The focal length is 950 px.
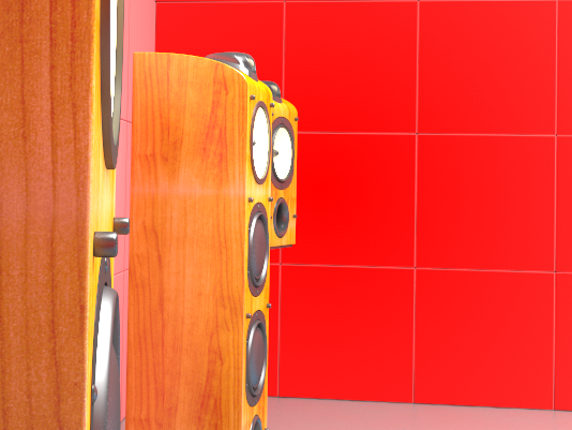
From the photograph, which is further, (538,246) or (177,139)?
(538,246)

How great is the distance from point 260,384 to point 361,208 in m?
1.78

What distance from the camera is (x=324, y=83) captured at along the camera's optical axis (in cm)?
360

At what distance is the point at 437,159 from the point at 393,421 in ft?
3.18

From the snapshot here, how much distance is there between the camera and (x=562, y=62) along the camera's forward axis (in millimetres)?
3567

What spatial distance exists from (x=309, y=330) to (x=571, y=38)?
4.75ft

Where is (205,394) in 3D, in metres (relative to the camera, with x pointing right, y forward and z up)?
(-0.15, 1.78, -0.33)

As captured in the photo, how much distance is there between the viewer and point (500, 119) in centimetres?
358

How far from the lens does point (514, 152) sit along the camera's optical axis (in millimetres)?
3582

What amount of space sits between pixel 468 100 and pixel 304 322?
103 centimetres

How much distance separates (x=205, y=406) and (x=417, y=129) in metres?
2.04

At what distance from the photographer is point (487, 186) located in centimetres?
359

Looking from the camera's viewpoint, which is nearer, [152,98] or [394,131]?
[152,98]

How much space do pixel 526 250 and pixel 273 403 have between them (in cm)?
108

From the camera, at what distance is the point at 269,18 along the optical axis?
360 cm

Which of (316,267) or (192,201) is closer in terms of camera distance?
(192,201)

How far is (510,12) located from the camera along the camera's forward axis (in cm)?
357

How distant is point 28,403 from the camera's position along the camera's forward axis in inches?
12.8

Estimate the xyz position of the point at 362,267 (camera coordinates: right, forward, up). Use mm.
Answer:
(284, 3615, -195)

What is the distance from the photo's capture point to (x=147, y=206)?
70.6 inches

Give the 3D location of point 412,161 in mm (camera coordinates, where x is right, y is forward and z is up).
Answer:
(471, 3597, 202)
